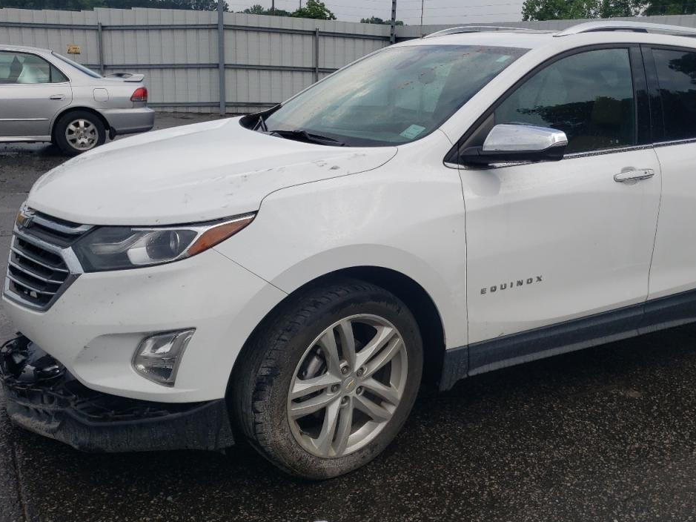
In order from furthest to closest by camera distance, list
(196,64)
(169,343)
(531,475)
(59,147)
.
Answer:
(196,64)
(59,147)
(531,475)
(169,343)

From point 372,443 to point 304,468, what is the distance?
1.07 feet

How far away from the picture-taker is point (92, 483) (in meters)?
2.99

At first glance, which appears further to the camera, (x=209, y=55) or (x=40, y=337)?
(x=209, y=55)

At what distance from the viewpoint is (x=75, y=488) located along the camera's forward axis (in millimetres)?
2958

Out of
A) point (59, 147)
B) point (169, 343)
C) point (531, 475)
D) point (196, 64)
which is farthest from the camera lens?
point (196, 64)

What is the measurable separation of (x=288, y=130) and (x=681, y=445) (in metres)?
2.29

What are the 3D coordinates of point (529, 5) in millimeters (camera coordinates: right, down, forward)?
(14241, -19999, 60367)

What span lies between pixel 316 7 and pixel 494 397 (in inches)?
2040

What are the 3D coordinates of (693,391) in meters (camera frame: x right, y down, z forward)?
(1.81, 0.68, 3.94)

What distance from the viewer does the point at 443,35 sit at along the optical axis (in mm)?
4196

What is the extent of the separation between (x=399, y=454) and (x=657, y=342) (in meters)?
2.25

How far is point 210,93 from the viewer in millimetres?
20185

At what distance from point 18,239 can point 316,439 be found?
1387mm

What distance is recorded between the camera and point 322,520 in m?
2.78

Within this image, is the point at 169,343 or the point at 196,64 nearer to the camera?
the point at 169,343

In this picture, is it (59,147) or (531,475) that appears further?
(59,147)

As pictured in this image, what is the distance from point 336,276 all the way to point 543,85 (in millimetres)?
1353

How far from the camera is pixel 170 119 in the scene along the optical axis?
711 inches

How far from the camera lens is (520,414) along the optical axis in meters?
3.65

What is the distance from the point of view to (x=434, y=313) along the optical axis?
3107mm

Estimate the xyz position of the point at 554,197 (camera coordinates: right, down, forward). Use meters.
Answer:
(0.89, -0.27, 3.30)

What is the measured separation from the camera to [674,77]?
388 cm
